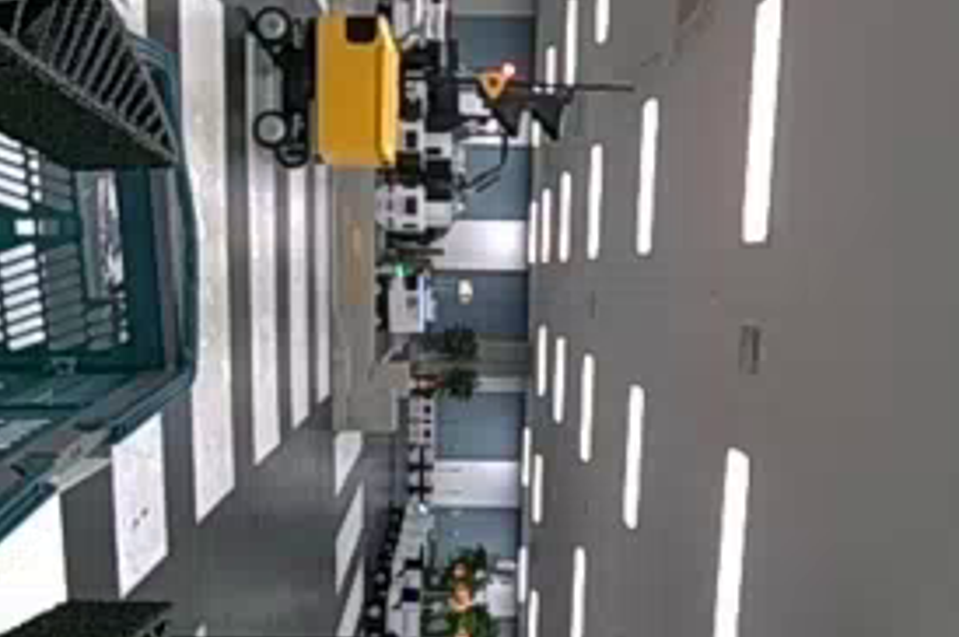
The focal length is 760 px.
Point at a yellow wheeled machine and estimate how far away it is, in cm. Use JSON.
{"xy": [337, 57], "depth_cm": 388.2}
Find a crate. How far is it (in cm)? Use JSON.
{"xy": [12, 320], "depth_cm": 46.9}
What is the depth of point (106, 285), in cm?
46.7
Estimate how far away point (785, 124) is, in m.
3.74
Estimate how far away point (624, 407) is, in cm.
699.4
